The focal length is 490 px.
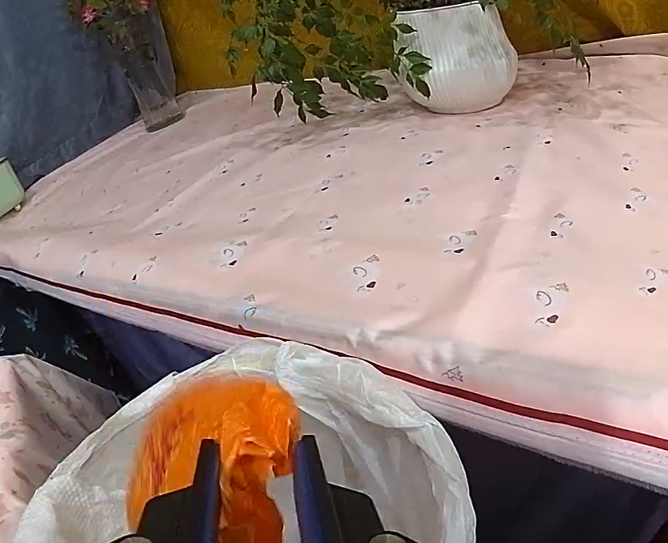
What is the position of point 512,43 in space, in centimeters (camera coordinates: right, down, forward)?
(31.1, -38.8, 72.6)

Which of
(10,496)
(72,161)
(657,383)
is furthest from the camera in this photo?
(72,161)

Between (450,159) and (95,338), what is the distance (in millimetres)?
765

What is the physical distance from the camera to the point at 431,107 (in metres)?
0.592

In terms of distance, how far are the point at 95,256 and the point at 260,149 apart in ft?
0.901

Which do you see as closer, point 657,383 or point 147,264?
point 657,383

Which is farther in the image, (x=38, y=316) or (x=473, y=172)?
(x=38, y=316)

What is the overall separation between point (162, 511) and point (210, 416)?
0.041 meters

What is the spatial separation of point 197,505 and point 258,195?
451 millimetres

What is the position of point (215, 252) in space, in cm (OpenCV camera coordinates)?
(-10.0, -1.7, 41.1)

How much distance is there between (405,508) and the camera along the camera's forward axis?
261mm

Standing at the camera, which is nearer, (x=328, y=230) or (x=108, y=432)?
(x=108, y=432)

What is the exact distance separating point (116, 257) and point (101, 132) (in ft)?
2.918

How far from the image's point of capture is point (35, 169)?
3.403ft

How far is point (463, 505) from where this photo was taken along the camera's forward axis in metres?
0.185

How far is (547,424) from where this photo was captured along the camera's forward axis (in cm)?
21.4

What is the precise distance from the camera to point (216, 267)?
387 millimetres

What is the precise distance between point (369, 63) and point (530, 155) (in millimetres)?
250

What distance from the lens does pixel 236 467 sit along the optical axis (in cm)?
10.9

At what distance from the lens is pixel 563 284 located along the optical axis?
274 millimetres

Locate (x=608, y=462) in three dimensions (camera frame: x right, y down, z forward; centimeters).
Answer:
(13.5, 8.3, 19.4)

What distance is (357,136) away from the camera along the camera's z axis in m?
0.592

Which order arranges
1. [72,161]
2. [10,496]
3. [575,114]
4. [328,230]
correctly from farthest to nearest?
[72,161] > [575,114] > [328,230] > [10,496]
